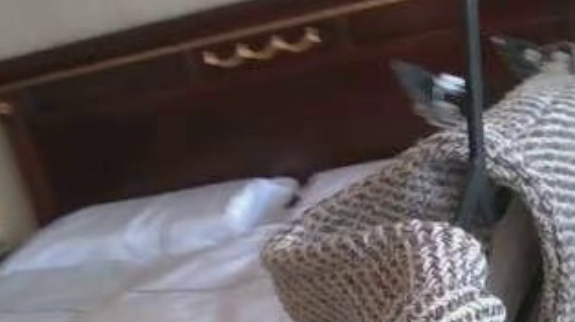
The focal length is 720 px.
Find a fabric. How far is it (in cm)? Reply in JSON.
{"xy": [182, 222], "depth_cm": 197.4}
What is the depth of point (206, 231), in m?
1.926
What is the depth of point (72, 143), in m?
2.342
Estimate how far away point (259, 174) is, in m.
2.250
